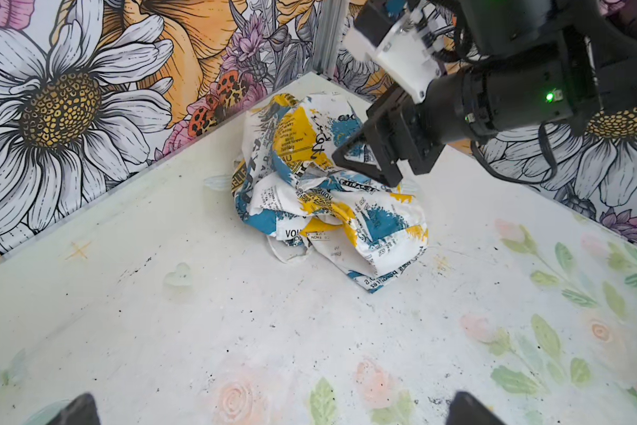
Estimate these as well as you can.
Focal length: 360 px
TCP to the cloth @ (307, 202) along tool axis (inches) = 13.5
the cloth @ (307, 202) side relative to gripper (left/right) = right
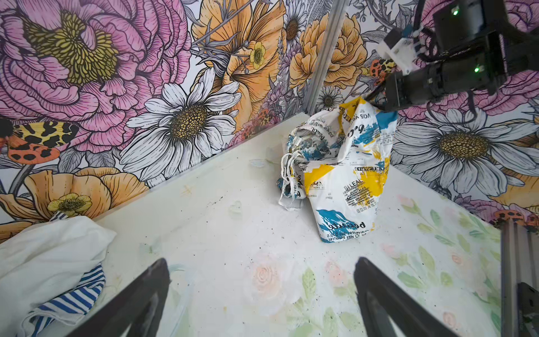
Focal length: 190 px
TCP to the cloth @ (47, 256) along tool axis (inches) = 5.6
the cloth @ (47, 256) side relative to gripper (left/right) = left
